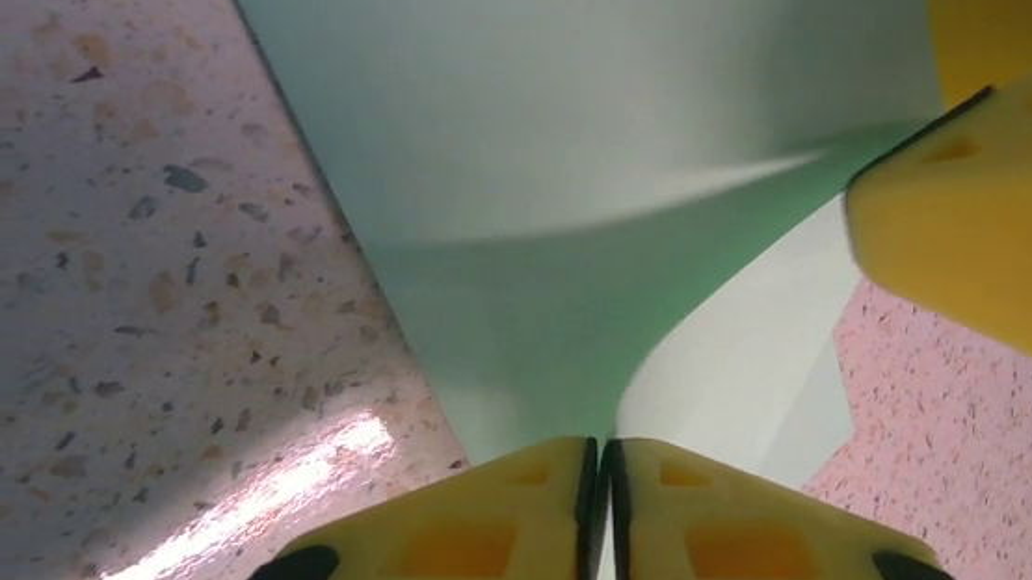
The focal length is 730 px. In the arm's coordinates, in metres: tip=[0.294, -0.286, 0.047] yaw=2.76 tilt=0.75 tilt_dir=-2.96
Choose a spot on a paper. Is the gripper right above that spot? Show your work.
Paper: at (588, 17)
Going straight down, the gripper lands at: (477, 396)
Offset right in the image ≈ 0.013 m
Offset up in the image ≈ 0.061 m
Image right, in the arm's axes = (cos(yaw), sin(yaw)) = (cos(2.76), sin(2.76)) = (-0.928, 0.372)
Image up, in the arm's axes = (-sin(yaw), cos(yaw)) = (-0.372, -0.928)
Move = offset right · image right + offset up · image up = 0.013 · (-0.928, 0.372) + 0.061 · (-0.372, -0.928) = (-0.035, -0.052) m
New position = tip + move = (0.294, -0.286) + (-0.035, -0.052) = (0.259, -0.338) m
Distance to move = √((-0.035)² + (-0.052)²) = 0.063 m
Lined up (within 0.02 m)? 0.063 ≥ 0.02, so no
